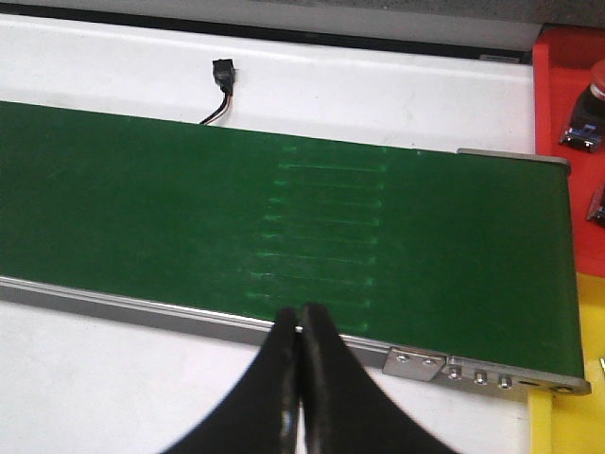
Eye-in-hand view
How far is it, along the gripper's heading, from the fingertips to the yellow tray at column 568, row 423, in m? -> Around 0.150 m to go.
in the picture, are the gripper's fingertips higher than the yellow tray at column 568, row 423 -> Yes.
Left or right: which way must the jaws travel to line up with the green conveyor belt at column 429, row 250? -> For the green conveyor belt, it's right.
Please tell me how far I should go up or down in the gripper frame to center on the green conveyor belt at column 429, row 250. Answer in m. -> Move the gripper 0.059 m down.
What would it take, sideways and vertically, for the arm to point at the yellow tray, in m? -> Translate 0.177 m right and 0.171 m down.
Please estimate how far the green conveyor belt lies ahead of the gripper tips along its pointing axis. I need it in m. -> The green conveyor belt: 0.184 m.
